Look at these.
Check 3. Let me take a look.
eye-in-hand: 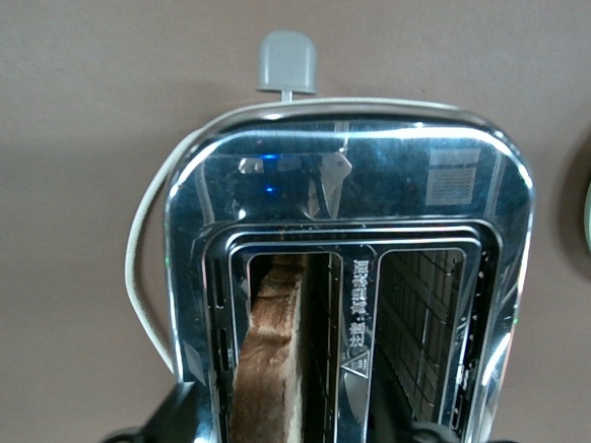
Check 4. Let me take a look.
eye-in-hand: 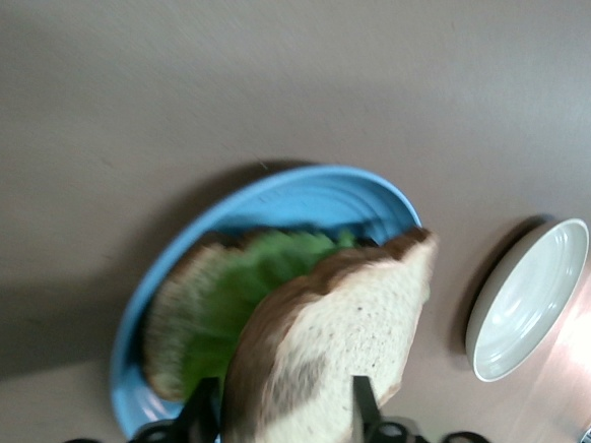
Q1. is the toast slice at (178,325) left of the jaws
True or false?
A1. true

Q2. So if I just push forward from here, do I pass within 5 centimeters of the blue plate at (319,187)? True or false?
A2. false

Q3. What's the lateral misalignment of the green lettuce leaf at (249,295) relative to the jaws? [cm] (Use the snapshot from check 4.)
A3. It comes to 1.9 centimeters to the left.

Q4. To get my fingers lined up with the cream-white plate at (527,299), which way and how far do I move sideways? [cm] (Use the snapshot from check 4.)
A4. That's 26.4 centimeters to the right.

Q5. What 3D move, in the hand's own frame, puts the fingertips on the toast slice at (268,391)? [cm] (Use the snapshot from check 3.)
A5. Roughly 0.4 centimeters to the left, 1.8 centimeters up and 3.3 centimeters back.

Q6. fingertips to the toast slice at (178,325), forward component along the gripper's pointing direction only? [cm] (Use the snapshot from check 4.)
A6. 1.3 centimeters ahead.

